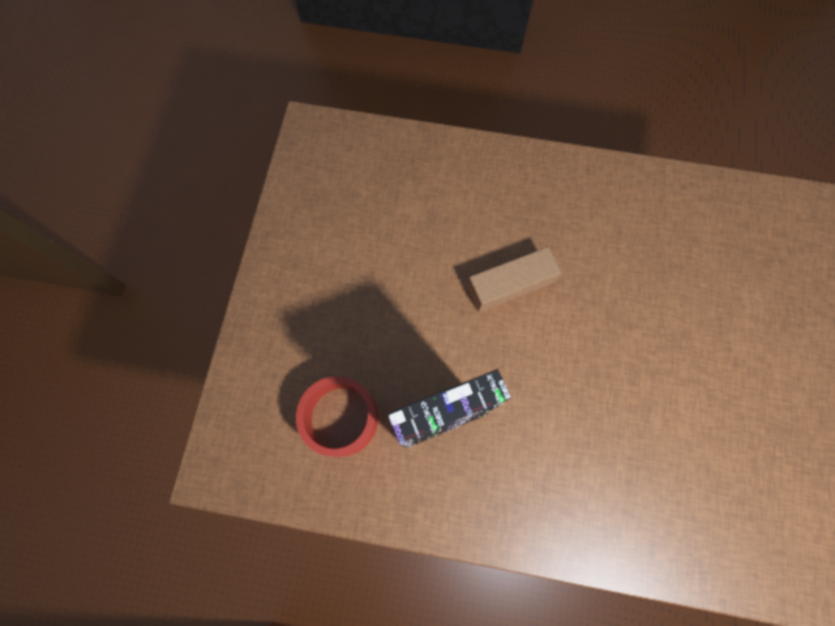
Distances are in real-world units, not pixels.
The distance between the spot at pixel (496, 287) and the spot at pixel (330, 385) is 24.1 cm.
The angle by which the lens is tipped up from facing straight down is 16°.
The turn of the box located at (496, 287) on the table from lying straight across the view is 22°.
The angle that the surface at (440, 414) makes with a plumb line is 90°.
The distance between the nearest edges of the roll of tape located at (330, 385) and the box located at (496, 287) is 18.0 cm.
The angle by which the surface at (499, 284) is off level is 0°.
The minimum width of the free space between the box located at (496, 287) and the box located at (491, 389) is 11.2 cm.
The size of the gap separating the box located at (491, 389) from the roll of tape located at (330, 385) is 2.6 cm.
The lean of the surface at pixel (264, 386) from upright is 90°.
